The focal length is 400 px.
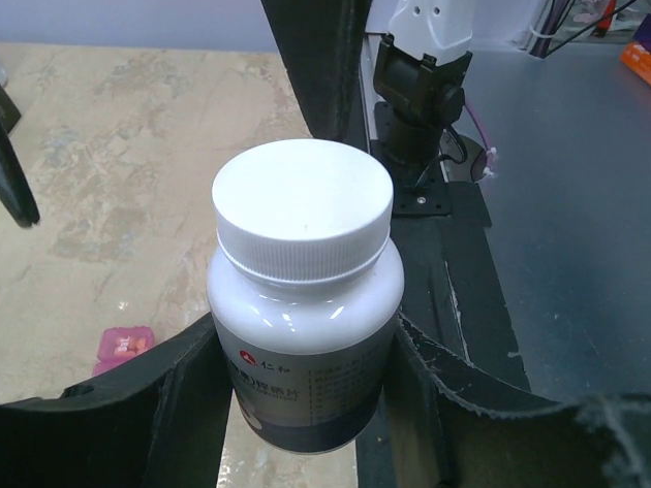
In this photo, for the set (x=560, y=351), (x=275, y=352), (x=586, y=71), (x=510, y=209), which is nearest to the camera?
(x=275, y=352)

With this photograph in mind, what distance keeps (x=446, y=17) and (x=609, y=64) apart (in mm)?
501

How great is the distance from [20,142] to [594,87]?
0.804 m

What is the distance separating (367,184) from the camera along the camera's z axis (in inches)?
3.39

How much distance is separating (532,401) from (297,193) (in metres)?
0.058

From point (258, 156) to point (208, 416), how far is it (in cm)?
7.0

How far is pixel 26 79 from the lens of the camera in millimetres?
566

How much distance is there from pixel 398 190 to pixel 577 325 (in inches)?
8.84

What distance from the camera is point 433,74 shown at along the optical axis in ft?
1.171

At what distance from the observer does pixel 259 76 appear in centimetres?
59.8

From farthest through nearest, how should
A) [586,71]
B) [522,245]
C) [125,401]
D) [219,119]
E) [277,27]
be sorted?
[586,71], [219,119], [522,245], [277,27], [125,401]

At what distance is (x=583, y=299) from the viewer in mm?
389

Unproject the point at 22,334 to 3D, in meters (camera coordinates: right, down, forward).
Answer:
(-0.265, 0.080, 0.352)

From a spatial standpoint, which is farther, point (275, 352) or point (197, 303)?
point (197, 303)

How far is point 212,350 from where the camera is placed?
11.2 cm

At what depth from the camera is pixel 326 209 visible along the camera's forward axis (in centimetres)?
7.9

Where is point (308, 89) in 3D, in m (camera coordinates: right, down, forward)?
(-0.006, -0.053, 0.138)

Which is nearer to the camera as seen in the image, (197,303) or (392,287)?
(392,287)

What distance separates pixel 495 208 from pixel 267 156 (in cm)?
41.7

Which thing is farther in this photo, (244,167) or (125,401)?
(244,167)

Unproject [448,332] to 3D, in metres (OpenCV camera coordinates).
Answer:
(0.113, 0.082, 0.367)

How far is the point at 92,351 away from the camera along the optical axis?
347mm

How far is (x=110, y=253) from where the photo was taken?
40.6 centimetres
